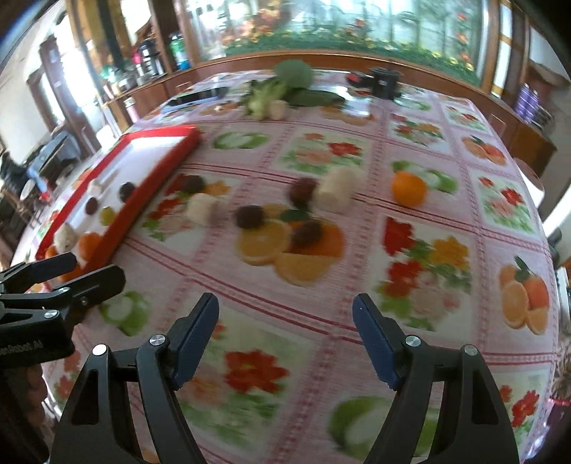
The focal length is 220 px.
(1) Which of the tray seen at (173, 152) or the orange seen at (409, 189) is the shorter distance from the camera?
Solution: It's the orange.
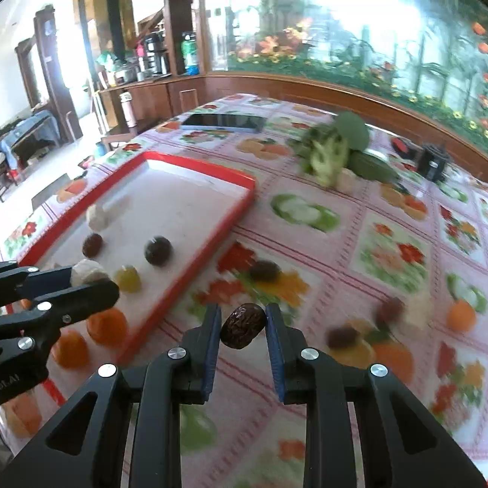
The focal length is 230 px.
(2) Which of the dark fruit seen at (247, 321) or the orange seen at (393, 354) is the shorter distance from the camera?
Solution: It's the dark fruit.
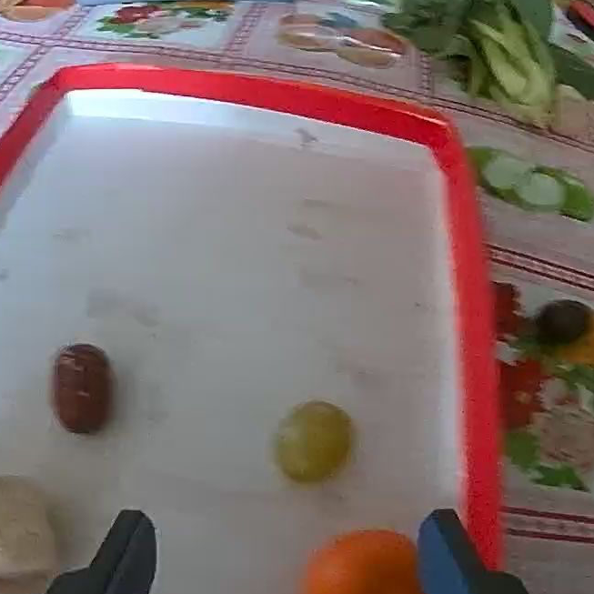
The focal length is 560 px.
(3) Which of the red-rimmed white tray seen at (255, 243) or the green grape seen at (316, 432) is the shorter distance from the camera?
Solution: It's the green grape.
